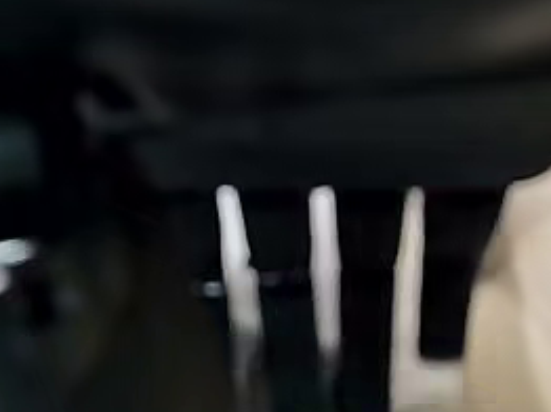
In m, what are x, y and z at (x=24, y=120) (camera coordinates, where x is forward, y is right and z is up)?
(0.062, -0.022, 0.007)

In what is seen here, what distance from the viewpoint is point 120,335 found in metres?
0.062

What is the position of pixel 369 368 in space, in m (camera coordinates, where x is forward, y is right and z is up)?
(0.131, 0.020, -0.035)

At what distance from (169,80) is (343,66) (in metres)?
0.015

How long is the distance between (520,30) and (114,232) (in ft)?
0.130

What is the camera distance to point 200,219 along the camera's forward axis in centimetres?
10.2

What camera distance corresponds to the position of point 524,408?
29.4 cm

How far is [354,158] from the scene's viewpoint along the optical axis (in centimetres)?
6.7

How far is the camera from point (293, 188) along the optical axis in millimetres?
71

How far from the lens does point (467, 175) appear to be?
71 mm

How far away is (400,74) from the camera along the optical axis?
0.056m

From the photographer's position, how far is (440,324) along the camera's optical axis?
123mm

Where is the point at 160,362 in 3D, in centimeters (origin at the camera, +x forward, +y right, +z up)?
(6.5, -1.2, -1.6)

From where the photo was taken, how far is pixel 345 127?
63mm

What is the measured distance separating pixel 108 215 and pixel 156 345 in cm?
1.4

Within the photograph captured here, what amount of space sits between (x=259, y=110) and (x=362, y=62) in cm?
1.1
